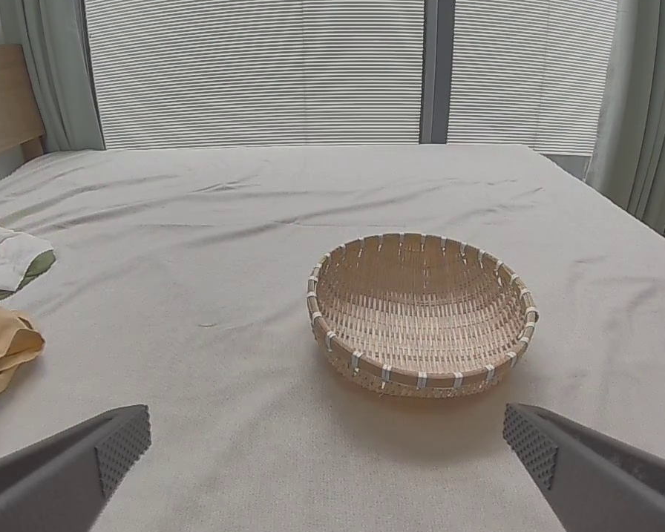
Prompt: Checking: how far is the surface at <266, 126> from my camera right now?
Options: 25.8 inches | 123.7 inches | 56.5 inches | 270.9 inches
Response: 56.5 inches

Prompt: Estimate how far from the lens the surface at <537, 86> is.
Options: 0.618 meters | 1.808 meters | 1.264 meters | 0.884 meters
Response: 1.264 meters

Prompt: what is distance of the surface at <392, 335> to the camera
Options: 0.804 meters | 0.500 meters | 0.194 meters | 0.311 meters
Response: 0.500 meters

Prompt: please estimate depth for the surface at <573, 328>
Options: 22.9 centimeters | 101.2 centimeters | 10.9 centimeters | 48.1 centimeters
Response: 48.1 centimeters

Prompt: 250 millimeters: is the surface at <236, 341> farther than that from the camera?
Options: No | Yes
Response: Yes

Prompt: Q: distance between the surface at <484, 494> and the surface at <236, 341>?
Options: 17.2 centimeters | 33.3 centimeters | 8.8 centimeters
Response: 33.3 centimeters

